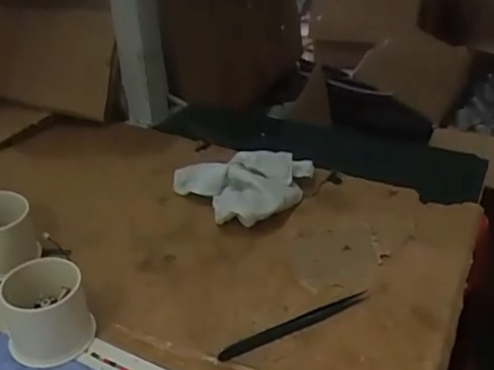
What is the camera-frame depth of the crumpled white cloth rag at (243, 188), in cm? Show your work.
Opposite edges: (183, 195), (310, 160)
Real span across the line of sight ≈ 12.6 cm
Span in the image = √((310 − 183)² + (195 − 160)²) = 132 px
Focal length ≈ 530 px
Depth = focal length × real span ÷ span in the image = 530 × 12.6 ÷ 132 = 50.6 cm
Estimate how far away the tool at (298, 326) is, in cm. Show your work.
Opposite edges: (217, 357), (365, 295)
Real span across the line of sight ≈ 11.4 cm
Span in the image = √((365 − 217)² + (357 − 295)²) = 160 px
Depth = focal length × real span ÷ span in the image = 530 × 11.4 ÷ 160 = 37.8 cm
